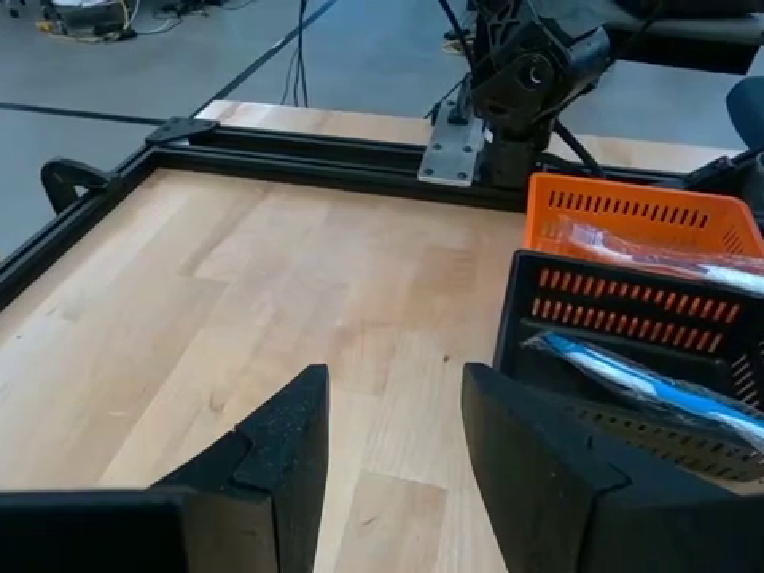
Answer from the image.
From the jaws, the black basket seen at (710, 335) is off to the right as seen in the photo.
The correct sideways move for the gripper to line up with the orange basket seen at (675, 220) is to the right.
